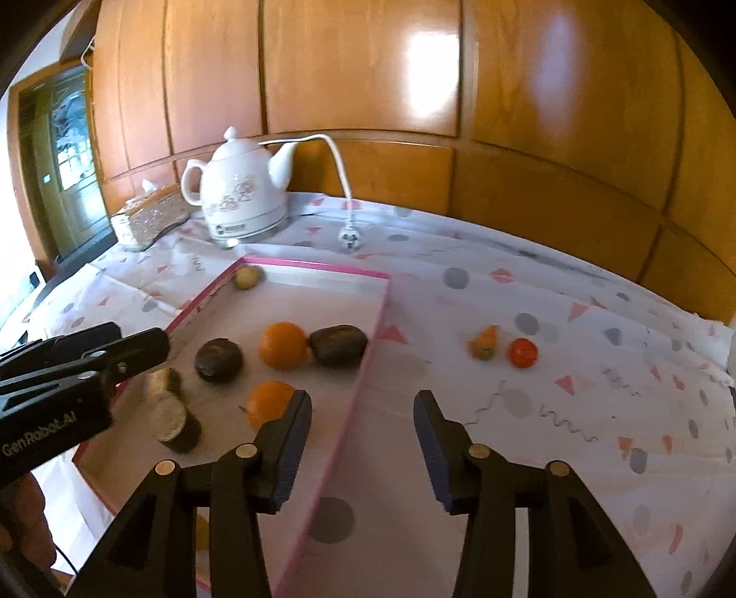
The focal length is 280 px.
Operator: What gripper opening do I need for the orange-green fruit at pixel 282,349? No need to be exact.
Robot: 0.04m
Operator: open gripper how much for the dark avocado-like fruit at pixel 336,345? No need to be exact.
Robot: 0.04m
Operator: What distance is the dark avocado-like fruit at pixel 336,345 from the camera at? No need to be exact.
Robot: 0.21m
